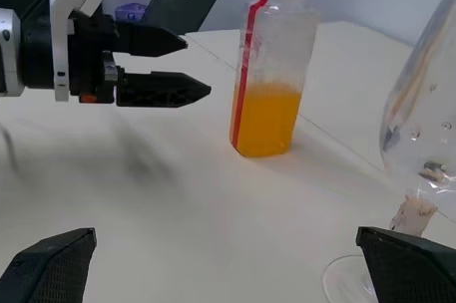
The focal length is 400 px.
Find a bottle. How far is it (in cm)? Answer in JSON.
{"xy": [279, 28], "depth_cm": 30.5}
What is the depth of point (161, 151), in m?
0.376
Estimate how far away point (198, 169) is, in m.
0.355
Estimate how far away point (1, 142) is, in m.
0.376
